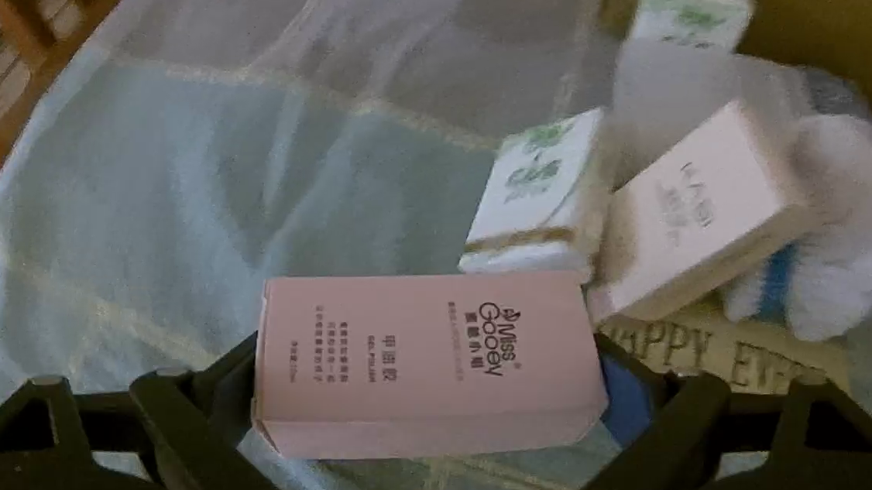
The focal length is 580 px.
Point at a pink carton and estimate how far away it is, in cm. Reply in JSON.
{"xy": [440, 363], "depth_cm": 12.1}
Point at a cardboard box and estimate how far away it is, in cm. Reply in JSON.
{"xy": [724, 199], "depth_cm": 14.7}
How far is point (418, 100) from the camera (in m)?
0.24
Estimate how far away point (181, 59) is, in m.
0.27
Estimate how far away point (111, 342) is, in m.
0.19
